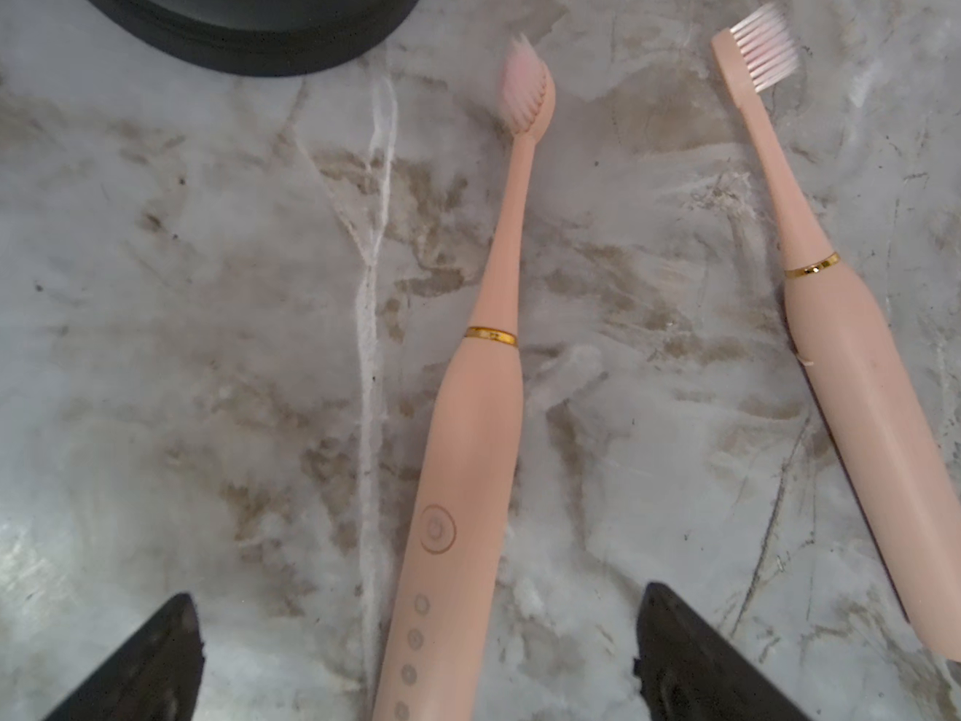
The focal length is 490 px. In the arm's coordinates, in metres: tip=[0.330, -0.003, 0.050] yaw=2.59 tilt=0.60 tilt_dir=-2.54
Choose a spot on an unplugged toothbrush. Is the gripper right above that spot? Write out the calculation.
Unplugged toothbrush: pixel (431, 665)
Where the gripper would land: (372, 545)
Offset right in the image ≈ 0.010 m
Offset up in the image ≈ -0.021 m
Image right, in the arm's axes = (cos(yaw), sin(yaw)) = (cos(2.59), sin(2.59)) = (-0.852, 0.524)
Image up, in the arm's axes = (-sin(yaw), cos(yaw)) = (-0.524, -0.852)
Move = offset right · image right + offset up · image up = 0.010 · (-0.852, 0.524) + (-0.021) · (-0.524, -0.852) = (0.002, 0.023) m
Target = tip + move = (0.330, -0.003) + (0.002, 0.023) = (0.332, 0.020) m
Length of the move = √(0.002² + 0.023²) = 0.023 m
Lined up (within 0.02 m)? 0.023 ≥ 0.02, so no
